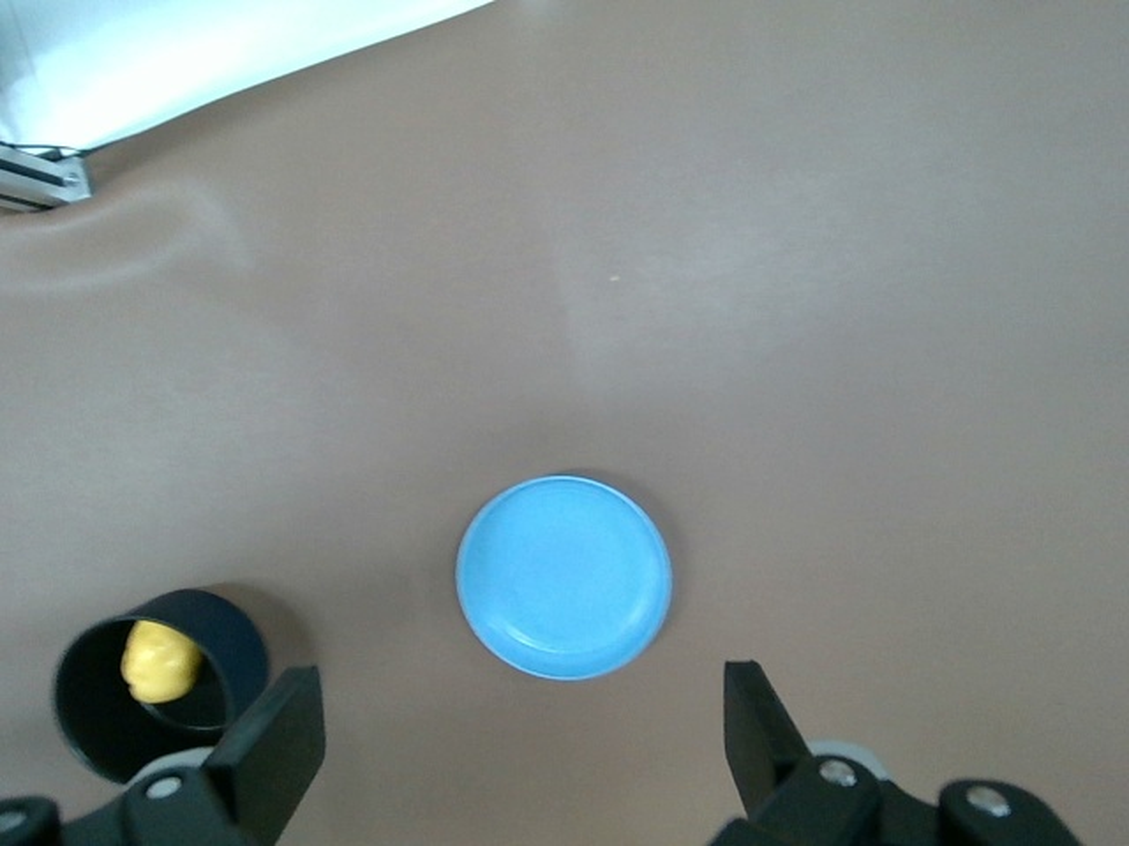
Would a negative result for the width of the yellow potato minus the width of the blue plate at (561, 577) indicate a calculation mistake?
[A] yes
[B] no
[B] no
Suppose the image is mirrored so that its left and right trade places. Is the yellow potato then on the right or left side?
[A] right
[B] left
[A] right
Suppose the right side of the image were blacked out. Would the yellow potato be hidden?
[A] yes
[B] no
[B] no
Which item needs a wide doorway for the arm to carry it through, the blue plate at (561, 577) or the yellow potato?
[A] the blue plate
[B] the yellow potato
[A] the blue plate
